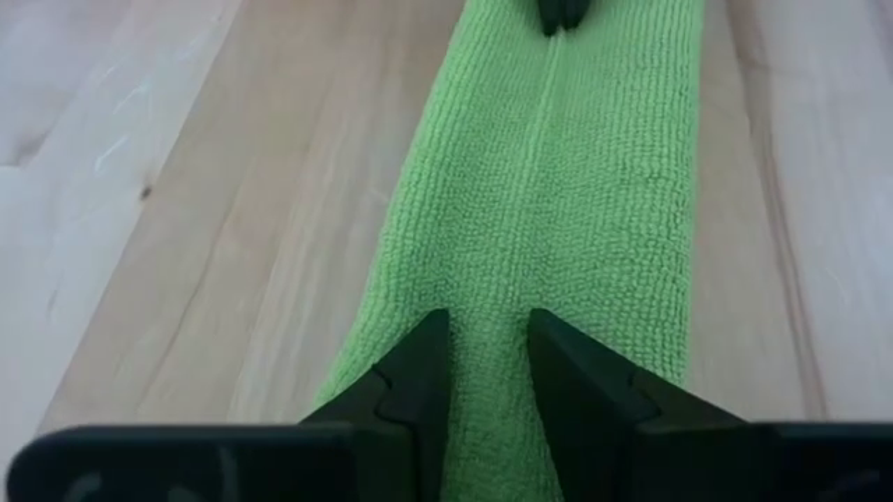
Is the arm lined up on the green towel seen at (540, 209), give or take 1 centimeter?
no

please estimate depth for the green towel seen at (540, 209)
(in centimetres) Number only.
12.0

